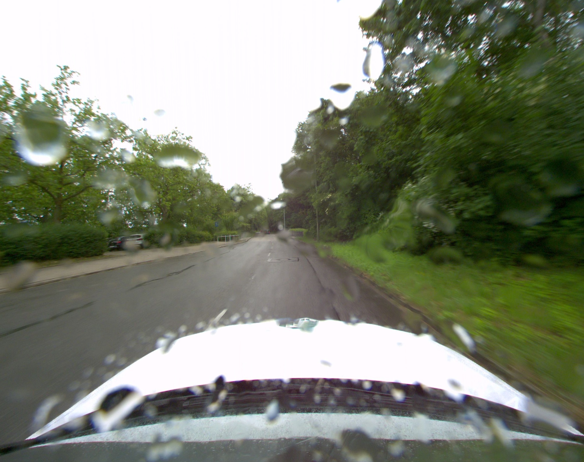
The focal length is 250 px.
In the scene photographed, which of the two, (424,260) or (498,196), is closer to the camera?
(498,196)

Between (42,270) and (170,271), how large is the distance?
6.47 m

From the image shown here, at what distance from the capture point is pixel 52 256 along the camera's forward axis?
1378 cm

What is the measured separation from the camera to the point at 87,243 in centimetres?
1553

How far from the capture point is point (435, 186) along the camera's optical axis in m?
6.53

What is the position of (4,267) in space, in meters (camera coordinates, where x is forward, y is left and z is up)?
(11.57, 13.10, -1.65)

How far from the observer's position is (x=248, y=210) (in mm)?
66540

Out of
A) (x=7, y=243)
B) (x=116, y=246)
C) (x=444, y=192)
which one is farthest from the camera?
(x=116, y=246)

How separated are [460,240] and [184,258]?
14108 millimetres

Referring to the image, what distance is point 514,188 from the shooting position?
585 centimetres

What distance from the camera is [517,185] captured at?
5.78 meters

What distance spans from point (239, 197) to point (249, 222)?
687 cm

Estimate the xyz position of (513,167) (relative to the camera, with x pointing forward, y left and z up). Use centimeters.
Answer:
(585, -534, 150)

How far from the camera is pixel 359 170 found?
656 inches

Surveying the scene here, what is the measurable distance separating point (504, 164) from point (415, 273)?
3222mm

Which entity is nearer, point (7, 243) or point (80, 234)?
point (7, 243)

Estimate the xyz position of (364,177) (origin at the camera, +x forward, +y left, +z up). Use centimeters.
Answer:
(1494, -441, 323)

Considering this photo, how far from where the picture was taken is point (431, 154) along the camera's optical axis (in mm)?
6306

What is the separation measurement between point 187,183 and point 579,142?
26.3m

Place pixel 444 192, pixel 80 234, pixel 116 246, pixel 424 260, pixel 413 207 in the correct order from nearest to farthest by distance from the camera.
pixel 444 192 < pixel 424 260 < pixel 413 207 < pixel 80 234 < pixel 116 246

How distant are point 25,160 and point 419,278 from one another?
19937 mm

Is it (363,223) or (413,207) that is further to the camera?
(363,223)

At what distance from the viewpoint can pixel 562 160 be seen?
14.8 feet
